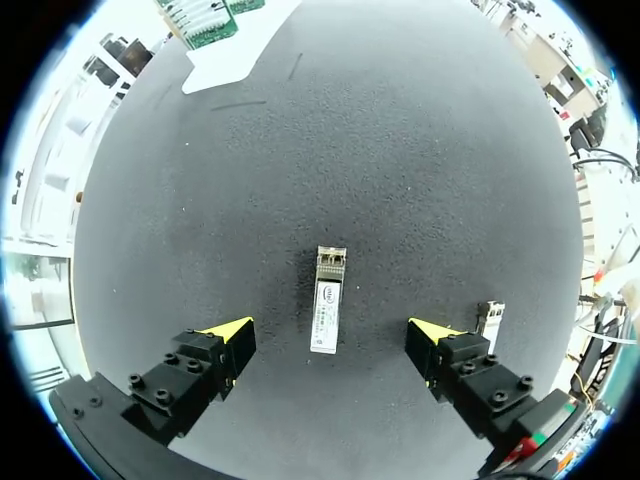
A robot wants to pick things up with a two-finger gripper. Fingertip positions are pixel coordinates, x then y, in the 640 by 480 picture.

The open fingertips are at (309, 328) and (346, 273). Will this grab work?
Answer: No

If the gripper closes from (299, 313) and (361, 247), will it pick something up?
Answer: No

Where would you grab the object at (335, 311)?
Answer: [[294, 298], [361, 305]]

